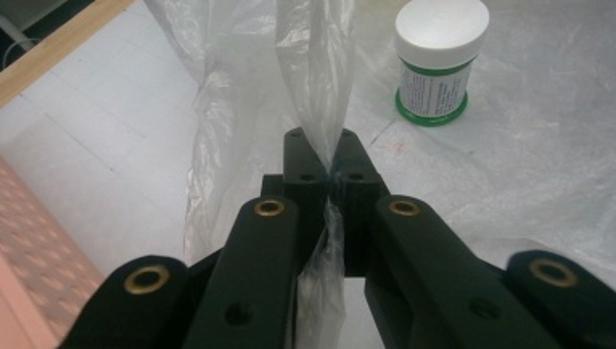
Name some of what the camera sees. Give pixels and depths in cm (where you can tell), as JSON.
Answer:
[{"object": "film", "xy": [311, 74]}, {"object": "jar", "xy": [439, 58], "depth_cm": 15.5}]

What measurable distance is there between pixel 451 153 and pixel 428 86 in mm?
39

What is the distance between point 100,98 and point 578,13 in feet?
1.093

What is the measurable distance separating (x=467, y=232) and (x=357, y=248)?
0.097m

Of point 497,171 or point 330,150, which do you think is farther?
point 497,171

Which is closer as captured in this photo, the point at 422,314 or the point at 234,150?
the point at 422,314

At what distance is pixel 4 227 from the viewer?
0.135 meters

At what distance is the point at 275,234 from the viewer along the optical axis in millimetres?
70

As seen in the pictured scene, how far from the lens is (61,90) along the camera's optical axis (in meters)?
0.281

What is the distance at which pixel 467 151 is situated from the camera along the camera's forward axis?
0.183 metres

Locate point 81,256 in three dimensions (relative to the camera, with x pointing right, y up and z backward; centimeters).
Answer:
(-12.4, -4.5, -18.6)

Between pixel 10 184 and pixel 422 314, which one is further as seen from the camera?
pixel 10 184

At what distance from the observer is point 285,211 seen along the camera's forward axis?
77mm

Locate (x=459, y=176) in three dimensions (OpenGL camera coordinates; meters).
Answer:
(0.076, -0.001, -0.177)

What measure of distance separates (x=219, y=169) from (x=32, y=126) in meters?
0.180

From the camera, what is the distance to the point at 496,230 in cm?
16.0

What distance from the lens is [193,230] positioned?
0.624 feet

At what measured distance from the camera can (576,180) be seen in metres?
0.165
